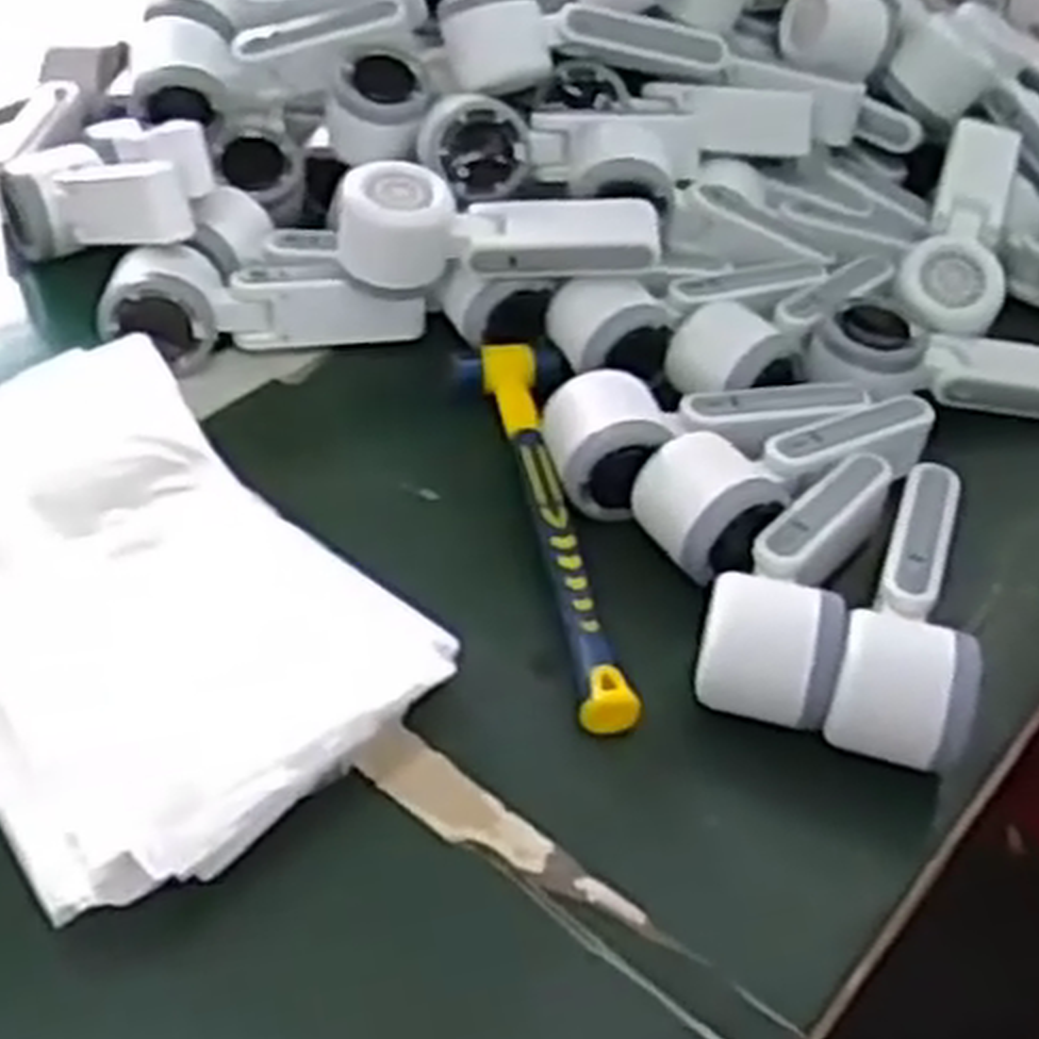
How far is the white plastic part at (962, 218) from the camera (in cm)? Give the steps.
Endpoints: (998, 126), (934, 333)
Actual size ≈ 12.5 cm
Size in the image = √((998 − 934)² + (333 − 126)²) = 217 px
Focal length ≈ 1400 px
Depth = focal length × actual size / size in the image = 1400 × 12.5 / 217 = 80.6 cm
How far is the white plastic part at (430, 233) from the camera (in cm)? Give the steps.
Endpoints: (332, 227), (660, 227)
Actual size ≈ 17.6 cm
Size in the image = 660 − 332 = 328 px
Depth = focal length × actual size / size in the image = 1400 × 17.6 / 328 = 75.1 cm
